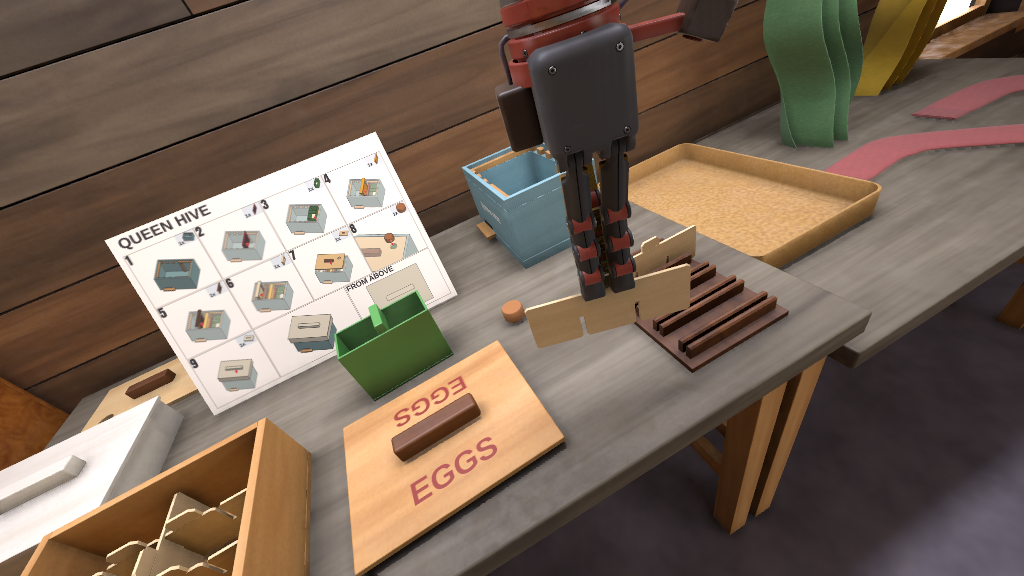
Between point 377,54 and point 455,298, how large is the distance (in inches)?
18.31

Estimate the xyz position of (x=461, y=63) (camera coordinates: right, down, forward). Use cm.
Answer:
(-10.0, -44.3, 71.2)

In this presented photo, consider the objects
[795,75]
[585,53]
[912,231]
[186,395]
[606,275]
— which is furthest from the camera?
[795,75]

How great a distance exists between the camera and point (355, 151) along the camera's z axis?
58.9 centimetres

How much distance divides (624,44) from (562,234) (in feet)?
1.508

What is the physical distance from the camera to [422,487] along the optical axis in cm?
36.8

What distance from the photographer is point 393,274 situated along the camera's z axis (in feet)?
1.994

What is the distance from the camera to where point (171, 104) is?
0.581 metres

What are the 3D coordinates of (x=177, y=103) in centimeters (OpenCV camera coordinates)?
(-54.1, -29.8, 58.4)

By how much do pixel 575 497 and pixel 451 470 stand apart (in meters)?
0.127

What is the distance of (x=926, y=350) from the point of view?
1.092m

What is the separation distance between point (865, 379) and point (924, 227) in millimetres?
753

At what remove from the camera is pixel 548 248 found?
63.7 centimetres

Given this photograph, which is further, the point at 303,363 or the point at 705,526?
the point at 705,526

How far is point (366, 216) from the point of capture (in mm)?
596

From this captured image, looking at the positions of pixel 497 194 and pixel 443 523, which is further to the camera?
pixel 497 194

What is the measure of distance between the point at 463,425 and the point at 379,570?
0.480ft

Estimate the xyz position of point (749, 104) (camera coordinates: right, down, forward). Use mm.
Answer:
(689, -532, 1046)

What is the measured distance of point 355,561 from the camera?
0.332m

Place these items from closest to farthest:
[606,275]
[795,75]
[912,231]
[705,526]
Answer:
1. [606,275]
2. [912,231]
3. [795,75]
4. [705,526]

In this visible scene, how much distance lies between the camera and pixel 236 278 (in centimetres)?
56.2

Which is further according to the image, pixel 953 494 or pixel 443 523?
pixel 953 494

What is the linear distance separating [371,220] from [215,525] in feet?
1.406
